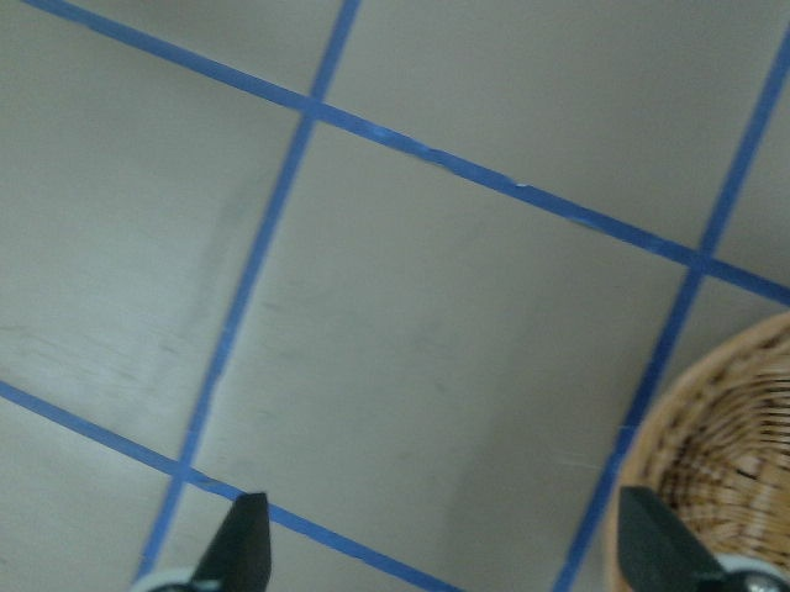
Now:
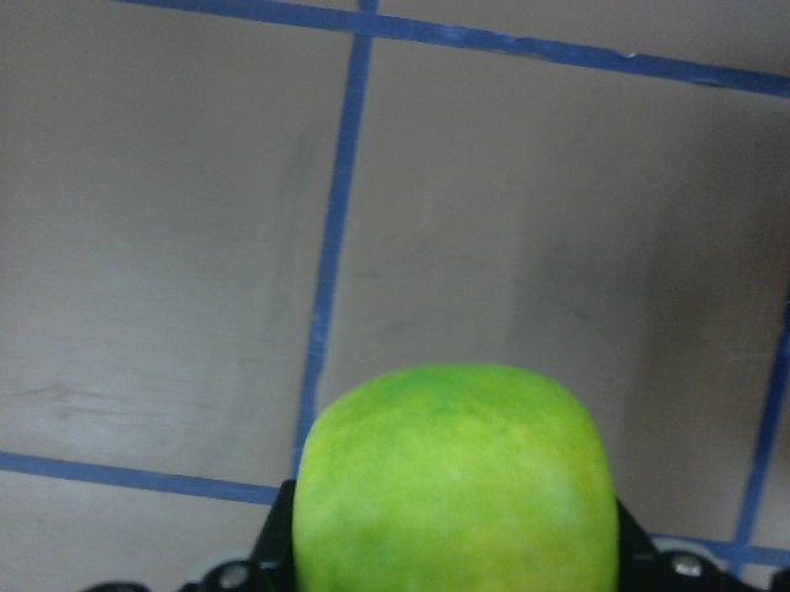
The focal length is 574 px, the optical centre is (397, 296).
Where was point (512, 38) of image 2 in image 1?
[430, 147]
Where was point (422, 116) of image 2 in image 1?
[343, 192]
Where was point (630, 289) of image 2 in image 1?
[481, 375]
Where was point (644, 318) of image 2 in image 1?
[488, 403]
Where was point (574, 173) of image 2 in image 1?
[456, 268]
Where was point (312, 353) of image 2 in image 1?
[215, 357]
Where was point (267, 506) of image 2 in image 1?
[154, 467]
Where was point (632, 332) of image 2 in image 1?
[475, 412]
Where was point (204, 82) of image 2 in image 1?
[182, 126]
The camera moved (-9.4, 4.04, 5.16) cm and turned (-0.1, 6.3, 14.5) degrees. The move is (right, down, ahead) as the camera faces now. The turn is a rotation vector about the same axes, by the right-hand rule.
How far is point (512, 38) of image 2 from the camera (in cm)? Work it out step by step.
In image 1: (430, 147)
Lens distortion: small
With the camera's turn undone = (430, 147) rotated by (0.1, -6.3, -14.5) degrees = (329, 150)
Shift in x = 329 - 512 = -183 px
Pixels from centre = 329 - 397 = -68 px
Depth = (focal length · move right - pixels from centre · move ahead) / shift = (574 · (-9.4) - (-68) · 5.16) / (-183) = (-5395.6 - (-350.88)) / (-183) = -5044.72 / (-183) = 27.6 cm
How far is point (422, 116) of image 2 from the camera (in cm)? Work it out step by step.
In image 1: (343, 192)
Lens distortion: small
With the camera's turn undone = (343, 192) rotated by (0.1, -6.3, -14.5) degrees = (254, 214)
Shift in x = 254 - 422 = -168 px
Pixels from centre = 254 - 397 = -143 px
Depth = (focal length · move right - pixels from centre · move ahead) / shift = (574 · (-9.4) - (-143) · 5.16) / (-168) = (-5395.6 - (-737.88)) / (-168) = -4657.72 / (-168) = 27.7 cm
